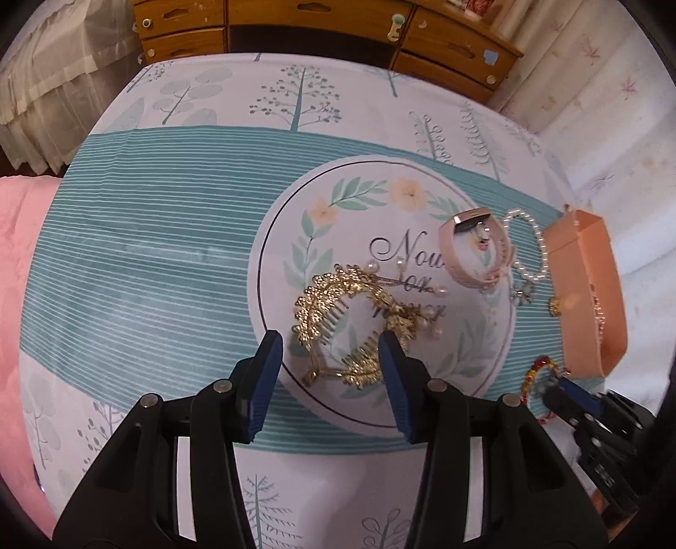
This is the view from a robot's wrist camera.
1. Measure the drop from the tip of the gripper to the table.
1.9cm
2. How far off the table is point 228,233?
0.0cm
